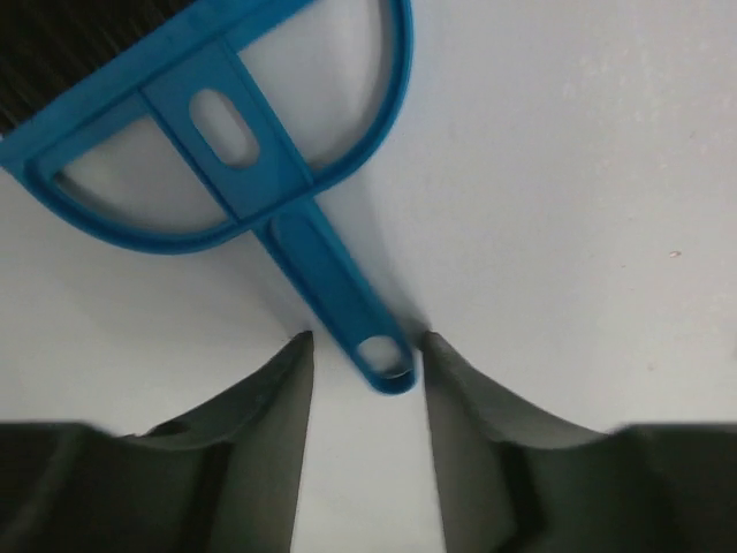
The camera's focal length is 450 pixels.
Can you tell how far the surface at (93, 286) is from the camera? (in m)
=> About 0.146 m.
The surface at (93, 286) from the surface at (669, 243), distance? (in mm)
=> About 180 mm.
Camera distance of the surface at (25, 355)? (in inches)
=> About 6.5 in.
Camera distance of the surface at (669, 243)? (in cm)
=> About 13.1 cm.
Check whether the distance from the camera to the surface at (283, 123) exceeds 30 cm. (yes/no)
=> No.
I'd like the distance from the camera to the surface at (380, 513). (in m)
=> About 0.217 m.
